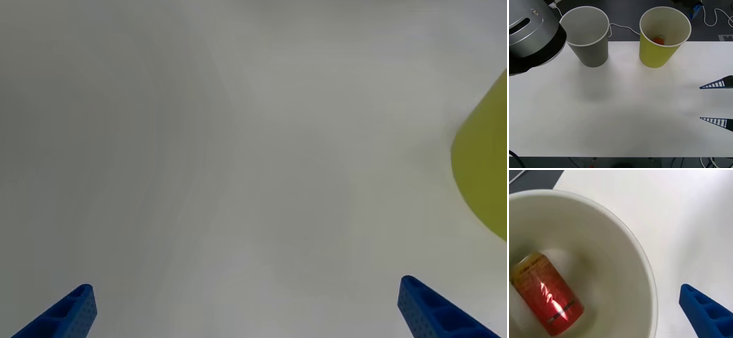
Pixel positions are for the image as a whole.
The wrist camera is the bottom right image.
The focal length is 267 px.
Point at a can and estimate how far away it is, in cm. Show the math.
Pixel: (546, 294)
Edge pixels: (522, 259), (570, 327)
Apparent size = √((570 − 522)² + (327 − 259)²) = 83 px
Actual size ≈ 12.0 cm
Depth = focal length × actual size ÷ apparent size = 267 × 12.0 ÷ 83 = 38.6 cm
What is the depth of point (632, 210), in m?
0.511
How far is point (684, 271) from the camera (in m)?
0.487
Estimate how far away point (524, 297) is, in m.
0.382
